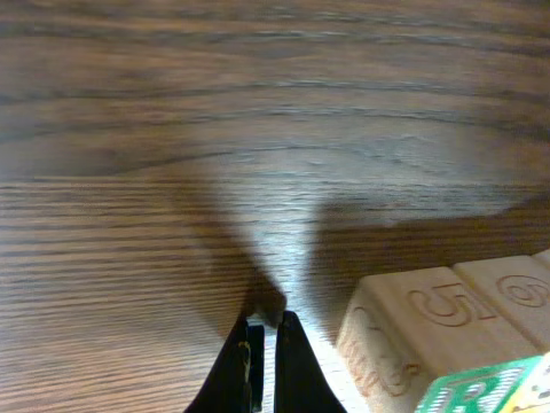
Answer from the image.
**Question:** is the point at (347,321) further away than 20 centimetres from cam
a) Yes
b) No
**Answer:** b) No

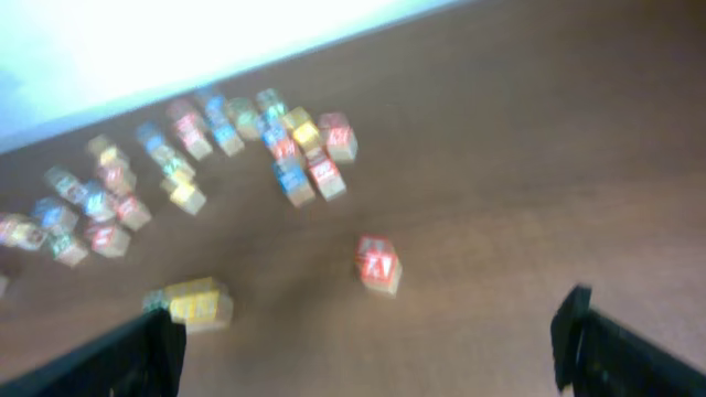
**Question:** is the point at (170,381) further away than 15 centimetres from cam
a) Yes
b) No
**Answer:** b) No

